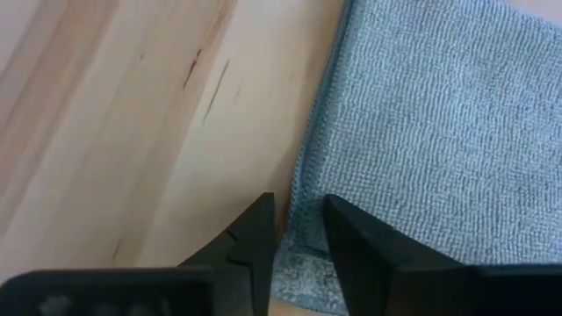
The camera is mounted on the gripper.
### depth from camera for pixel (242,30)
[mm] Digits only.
120

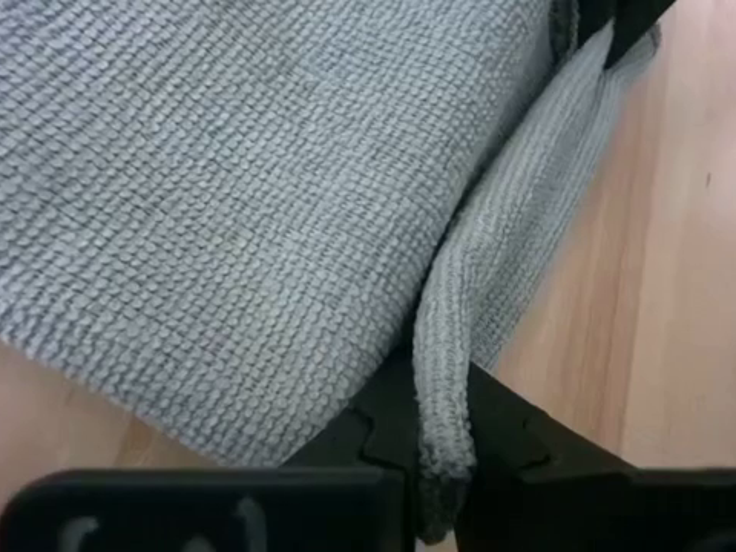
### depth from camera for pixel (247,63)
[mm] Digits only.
87

